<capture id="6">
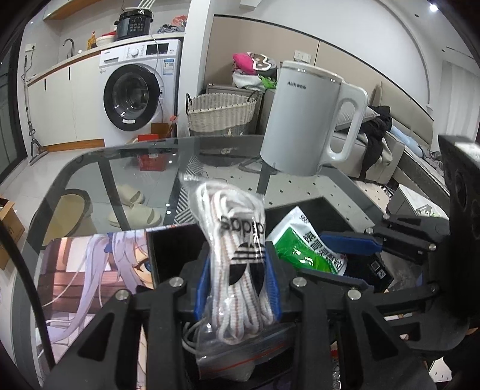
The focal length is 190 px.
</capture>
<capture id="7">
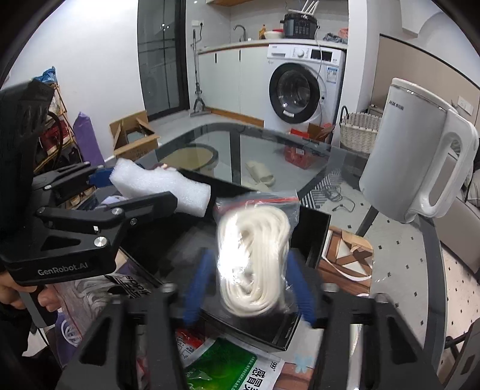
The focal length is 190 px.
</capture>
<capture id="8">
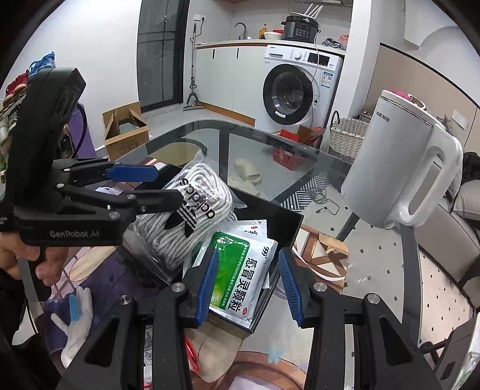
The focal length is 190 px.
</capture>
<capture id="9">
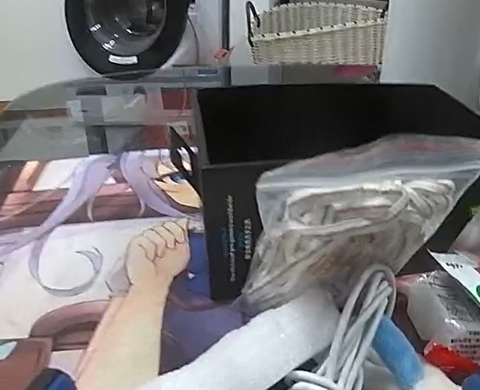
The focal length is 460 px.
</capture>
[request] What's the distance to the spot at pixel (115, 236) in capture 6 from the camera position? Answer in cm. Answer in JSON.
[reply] {"value_cm": 18.9}
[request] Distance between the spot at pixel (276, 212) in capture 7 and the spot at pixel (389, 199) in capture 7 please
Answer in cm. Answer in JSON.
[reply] {"value_cm": 24.3}
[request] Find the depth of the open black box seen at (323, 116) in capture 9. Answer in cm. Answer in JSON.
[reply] {"value_cm": 31.0}
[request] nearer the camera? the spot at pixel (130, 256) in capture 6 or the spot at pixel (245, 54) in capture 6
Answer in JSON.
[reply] {"value": "spot at pixel (130, 256) in capture 6"}
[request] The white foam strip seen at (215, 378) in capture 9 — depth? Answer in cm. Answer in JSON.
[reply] {"value_cm": 14.3}
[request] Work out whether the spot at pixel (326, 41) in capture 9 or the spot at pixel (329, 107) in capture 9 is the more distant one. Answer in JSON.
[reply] {"value": "spot at pixel (326, 41) in capture 9"}
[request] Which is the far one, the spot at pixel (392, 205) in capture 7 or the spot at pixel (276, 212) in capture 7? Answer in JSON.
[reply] {"value": "spot at pixel (392, 205) in capture 7"}
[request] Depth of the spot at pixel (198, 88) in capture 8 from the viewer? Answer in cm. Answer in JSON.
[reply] {"value_cm": 193.0}
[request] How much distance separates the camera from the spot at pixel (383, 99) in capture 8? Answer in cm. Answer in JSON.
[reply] {"value_cm": 19.2}
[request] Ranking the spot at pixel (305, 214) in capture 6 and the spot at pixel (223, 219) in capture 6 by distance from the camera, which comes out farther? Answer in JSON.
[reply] {"value": "spot at pixel (305, 214) in capture 6"}
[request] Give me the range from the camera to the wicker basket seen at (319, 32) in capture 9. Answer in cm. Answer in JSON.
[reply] {"value_cm": 112.9}
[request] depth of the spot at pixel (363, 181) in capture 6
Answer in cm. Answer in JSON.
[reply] {"value_cm": 142.0}
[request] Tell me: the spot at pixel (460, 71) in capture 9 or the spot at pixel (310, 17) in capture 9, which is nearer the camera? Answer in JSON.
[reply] {"value": "spot at pixel (460, 71) in capture 9"}
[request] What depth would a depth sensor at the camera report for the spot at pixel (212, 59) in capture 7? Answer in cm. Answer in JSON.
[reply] {"value_cm": 157.1}
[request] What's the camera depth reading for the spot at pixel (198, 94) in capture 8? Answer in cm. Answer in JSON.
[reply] {"value_cm": 198.4}
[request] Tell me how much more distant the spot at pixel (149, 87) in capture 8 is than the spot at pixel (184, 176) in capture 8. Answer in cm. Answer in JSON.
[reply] {"value_cm": 143.5}
